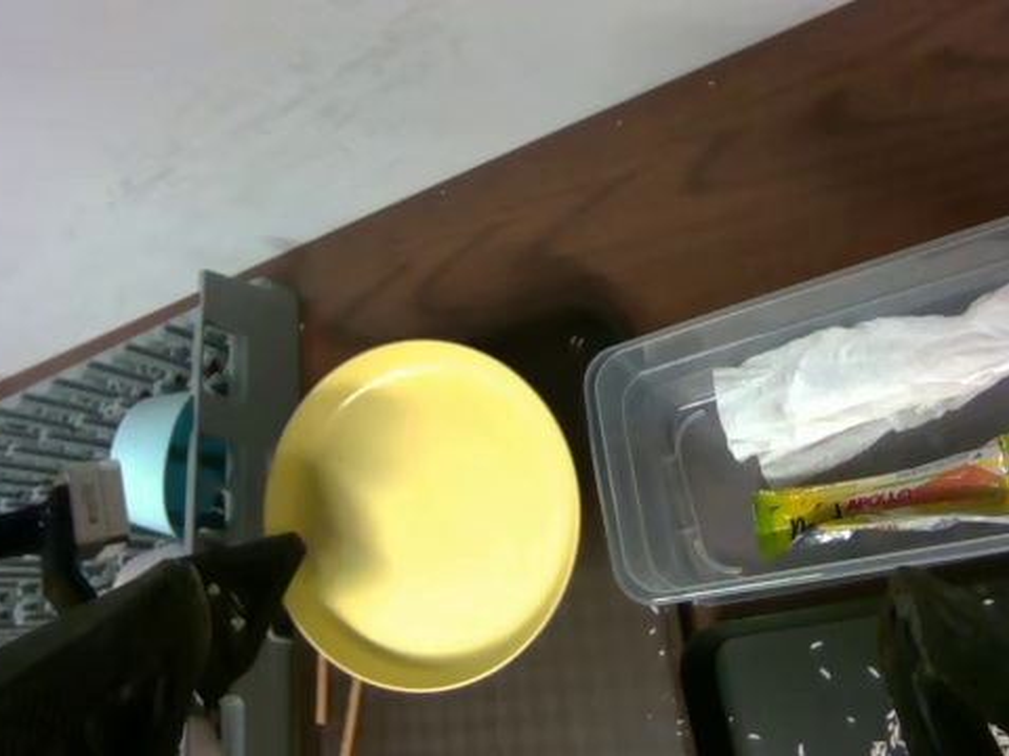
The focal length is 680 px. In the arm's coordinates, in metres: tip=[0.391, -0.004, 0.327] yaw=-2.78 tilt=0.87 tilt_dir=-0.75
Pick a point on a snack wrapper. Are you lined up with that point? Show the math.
Snack wrapper: at (976, 486)
Spot straight below the gripper: (823, 612)
Error right in the image ≈ 0.081 m
Error up in the image ≈ 0.060 m
Image right, in the arm's axes = (cos(yaw), sin(yaw)) = (cos(-2.78), sin(-2.78)) = (-0.935, -0.354)
Image up, in the arm's axes = (-sin(yaw), cos(yaw)) = (0.354, -0.935)
Move = error right × image right + error up × image up = 0.081 × (-0.935, -0.354) + 0.060 × (0.354, -0.935) = (-0.054, -0.085) m
Target = tip + move = (0.391, -0.004) + (-0.054, -0.085) = (0.337, -0.089) m
Length of the move = √((-0.054)² + (-0.085)²) = 0.101 m
Lined up (within 0.02 m)? 0.101 ≥ 0.02, so no
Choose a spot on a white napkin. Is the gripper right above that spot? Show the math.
White napkin: at (869, 379)
Spot straight below the gripper: (823, 612)
Error right in the image ≈ 0.041 m
Error up in the image ≈ 0.119 m
Image right, in the arm's axes = (cos(yaw), sin(yaw)) = (cos(-2.78), sin(-2.78)) = (-0.935, -0.354)
Image up, in the arm's axes = (-sin(yaw), cos(yaw)) = (0.354, -0.935)
Move = error right × image right + error up × image up = 0.041 × (-0.935, -0.354) + 0.119 × (0.354, -0.935) = (0.004, -0.126) m
Target = tip + move = (0.391, -0.004) + (0.004, -0.126) = (0.395, -0.130) m
Length of the move = √(0.004² + (-0.126)²) = 0.126 m
Lined up (within 0.02 m)? 0.126 ≥ 0.02, so no
